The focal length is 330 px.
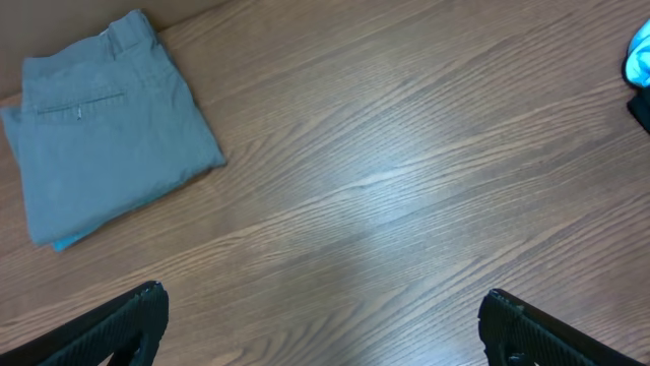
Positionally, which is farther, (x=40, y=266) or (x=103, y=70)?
(x=40, y=266)

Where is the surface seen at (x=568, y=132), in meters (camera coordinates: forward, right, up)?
(0.476, 0.352, 0.074)

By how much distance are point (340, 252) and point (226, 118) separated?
0.914 feet

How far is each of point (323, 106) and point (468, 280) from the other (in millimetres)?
332

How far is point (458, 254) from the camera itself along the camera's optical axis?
464 mm

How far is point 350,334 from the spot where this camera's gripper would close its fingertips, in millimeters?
408

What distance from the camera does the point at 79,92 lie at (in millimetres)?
470

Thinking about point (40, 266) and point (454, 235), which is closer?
point (454, 235)

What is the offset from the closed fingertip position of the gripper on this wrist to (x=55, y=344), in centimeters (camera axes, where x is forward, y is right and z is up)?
(-3.6, -4.8, 0.5)

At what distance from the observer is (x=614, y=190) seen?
457 millimetres

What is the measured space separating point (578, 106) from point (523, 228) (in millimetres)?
201

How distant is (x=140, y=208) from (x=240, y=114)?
217 millimetres

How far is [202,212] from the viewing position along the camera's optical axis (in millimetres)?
509

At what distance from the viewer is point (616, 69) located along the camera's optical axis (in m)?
0.484

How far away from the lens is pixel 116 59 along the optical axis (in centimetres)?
47.8

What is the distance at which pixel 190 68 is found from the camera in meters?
0.553

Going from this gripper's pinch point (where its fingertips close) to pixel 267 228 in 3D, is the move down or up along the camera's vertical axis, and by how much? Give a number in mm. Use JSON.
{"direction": "down", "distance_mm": 33}

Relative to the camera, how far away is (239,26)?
1.828 ft

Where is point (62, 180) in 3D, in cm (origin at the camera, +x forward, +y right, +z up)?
(45.7, -37.0, 0.5)

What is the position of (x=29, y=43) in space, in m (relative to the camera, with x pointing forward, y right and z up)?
(0.497, -0.451, 0.214)

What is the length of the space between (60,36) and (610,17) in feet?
2.772

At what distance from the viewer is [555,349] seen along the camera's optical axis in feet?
0.215

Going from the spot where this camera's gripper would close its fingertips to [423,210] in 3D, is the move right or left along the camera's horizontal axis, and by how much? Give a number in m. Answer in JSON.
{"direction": "right", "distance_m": 0.141}

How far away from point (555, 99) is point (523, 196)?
157mm

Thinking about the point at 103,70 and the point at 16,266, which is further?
the point at 16,266
